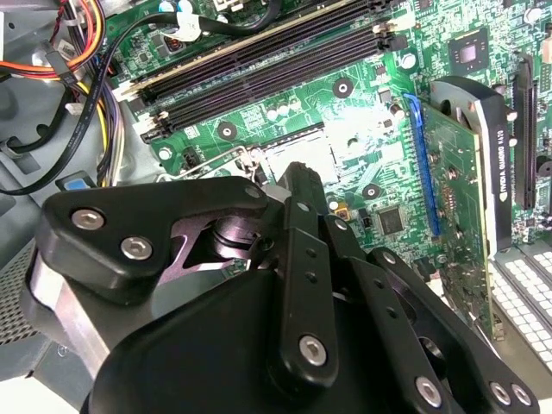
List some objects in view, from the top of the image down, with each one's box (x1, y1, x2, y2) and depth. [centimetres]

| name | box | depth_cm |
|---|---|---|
| green motherboard | [111, 0, 552, 335] | 20.2 |
| black cable | [198, 0, 282, 37] | 16.5 |
| orange wire | [0, 0, 102, 74] | 15.9 |
| black cable | [0, 13, 177, 196] | 19.3 |
| black cable | [7, 88, 72, 154] | 21.5 |

